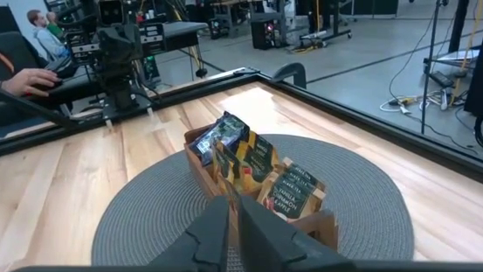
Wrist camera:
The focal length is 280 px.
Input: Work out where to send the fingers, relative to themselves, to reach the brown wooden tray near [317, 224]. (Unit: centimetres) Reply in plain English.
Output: 8.2cm to the right, 7.8cm down and 10.6cm forward from the fingertips.
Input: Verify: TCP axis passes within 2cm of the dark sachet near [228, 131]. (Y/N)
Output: N.
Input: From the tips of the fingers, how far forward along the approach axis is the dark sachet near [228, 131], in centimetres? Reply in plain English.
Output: 26.6cm forward.
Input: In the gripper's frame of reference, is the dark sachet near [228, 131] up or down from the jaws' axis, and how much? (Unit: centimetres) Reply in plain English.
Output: The TCP, moving up or down in the gripper frame to center on the dark sachet near [228, 131], needs to go 4.1cm down.
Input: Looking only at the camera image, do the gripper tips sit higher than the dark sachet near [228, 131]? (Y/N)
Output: N.
